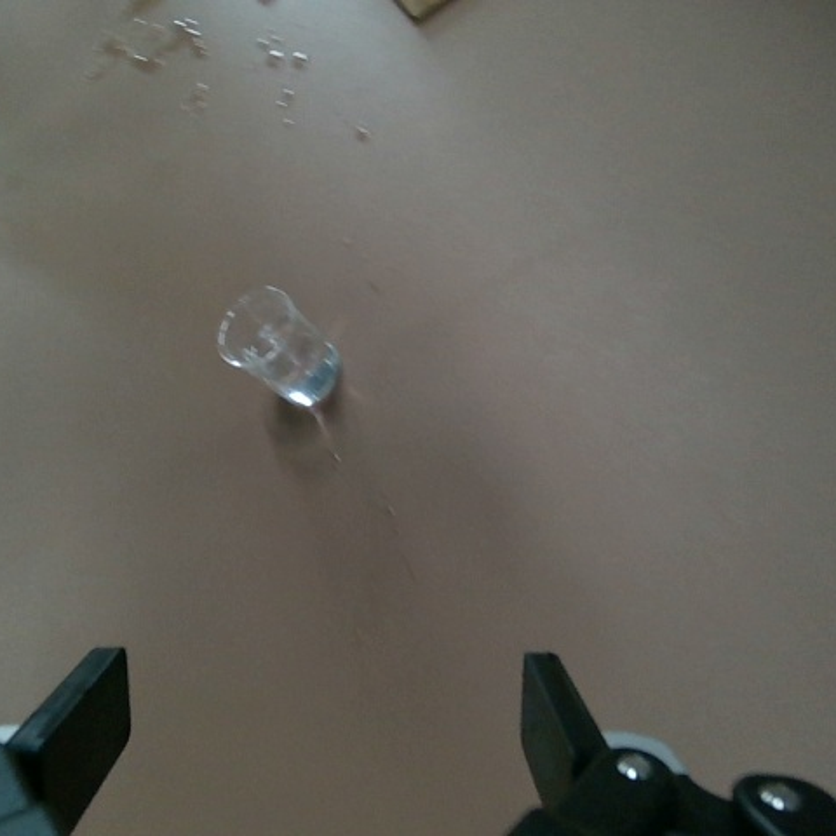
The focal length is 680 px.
gripper tip distance to the cup at x=253, y=330 ... 0.309 metres.
